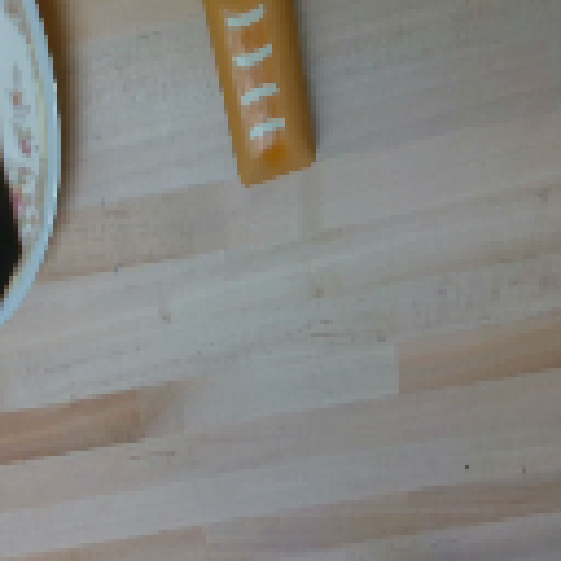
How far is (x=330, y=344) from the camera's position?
1.266ft

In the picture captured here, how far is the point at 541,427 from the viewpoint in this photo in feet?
1.32

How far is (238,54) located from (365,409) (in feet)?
0.70

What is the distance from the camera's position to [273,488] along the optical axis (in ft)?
1.40

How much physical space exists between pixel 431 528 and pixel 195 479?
0.19 m

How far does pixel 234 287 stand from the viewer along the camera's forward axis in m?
0.37

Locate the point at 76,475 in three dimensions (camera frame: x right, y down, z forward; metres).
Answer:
(-0.159, 0.114, 0.423)

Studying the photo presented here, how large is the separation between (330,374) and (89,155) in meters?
0.20

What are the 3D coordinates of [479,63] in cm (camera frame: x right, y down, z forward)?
(11.6, -9.4, 31.8)

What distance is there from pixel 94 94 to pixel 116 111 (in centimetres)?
1.4

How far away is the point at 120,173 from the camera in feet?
1.13

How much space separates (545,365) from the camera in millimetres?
385

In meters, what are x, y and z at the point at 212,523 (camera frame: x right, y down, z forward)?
(-0.055, 0.148, 0.439)

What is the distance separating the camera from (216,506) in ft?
1.42

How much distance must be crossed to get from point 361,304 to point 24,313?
234mm

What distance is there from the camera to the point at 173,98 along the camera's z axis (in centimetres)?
33.0

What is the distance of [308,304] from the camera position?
0.38 metres

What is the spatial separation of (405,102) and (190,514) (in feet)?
0.94
